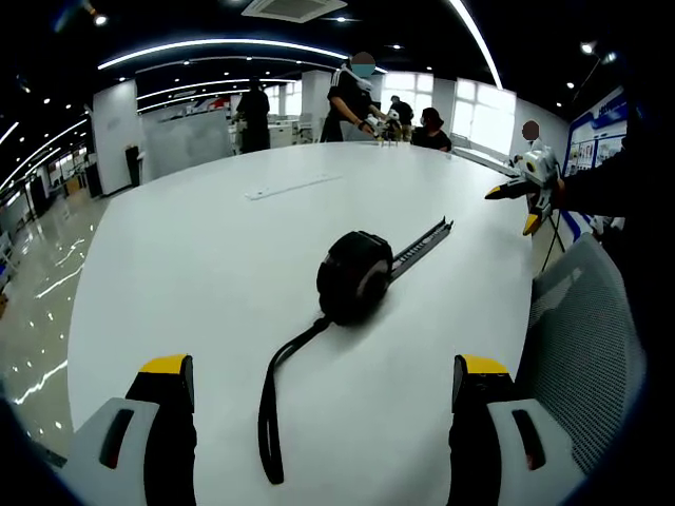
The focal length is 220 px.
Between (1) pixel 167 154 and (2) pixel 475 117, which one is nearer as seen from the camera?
(1) pixel 167 154

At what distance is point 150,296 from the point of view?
23.6 centimetres

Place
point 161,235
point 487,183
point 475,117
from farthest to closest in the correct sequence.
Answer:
1. point 475,117
2. point 487,183
3. point 161,235

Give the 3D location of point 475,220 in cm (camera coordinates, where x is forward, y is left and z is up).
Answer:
(49.0, -37.4, 9.1)

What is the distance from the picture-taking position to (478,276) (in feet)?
1.02

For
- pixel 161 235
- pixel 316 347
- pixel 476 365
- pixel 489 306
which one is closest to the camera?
pixel 476 365

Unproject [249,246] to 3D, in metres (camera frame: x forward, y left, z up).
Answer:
(0.343, 0.133, 0.016)

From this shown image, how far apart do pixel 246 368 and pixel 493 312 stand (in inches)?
12.57

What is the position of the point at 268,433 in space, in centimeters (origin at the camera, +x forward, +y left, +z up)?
(13.0, 5.1, -14.2)

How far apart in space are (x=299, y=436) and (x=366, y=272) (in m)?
0.16

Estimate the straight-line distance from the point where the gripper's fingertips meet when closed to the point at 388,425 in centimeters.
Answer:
10.6

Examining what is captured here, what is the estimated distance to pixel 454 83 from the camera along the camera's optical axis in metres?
3.60

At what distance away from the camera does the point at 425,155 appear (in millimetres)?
1272

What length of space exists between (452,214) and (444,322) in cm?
36.6

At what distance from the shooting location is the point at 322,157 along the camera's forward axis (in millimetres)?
903

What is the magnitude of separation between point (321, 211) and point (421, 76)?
20.660ft

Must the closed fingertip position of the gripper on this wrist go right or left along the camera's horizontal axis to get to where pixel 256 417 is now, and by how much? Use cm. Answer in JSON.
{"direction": "left", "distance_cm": 6.9}

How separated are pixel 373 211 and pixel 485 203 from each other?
472 millimetres

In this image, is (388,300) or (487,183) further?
(487,183)

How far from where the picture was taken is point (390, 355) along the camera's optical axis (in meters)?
0.21

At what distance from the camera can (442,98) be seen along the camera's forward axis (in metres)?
4.03

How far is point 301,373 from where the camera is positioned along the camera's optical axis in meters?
0.19

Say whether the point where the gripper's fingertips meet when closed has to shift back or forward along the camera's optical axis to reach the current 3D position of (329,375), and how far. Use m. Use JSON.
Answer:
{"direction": "forward", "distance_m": 0.073}

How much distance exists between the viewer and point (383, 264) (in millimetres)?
216

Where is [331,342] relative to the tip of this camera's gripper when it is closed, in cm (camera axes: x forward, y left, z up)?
(10.3, 0.4, -3.1)

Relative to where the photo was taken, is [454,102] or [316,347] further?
[454,102]

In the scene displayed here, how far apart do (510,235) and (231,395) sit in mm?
666
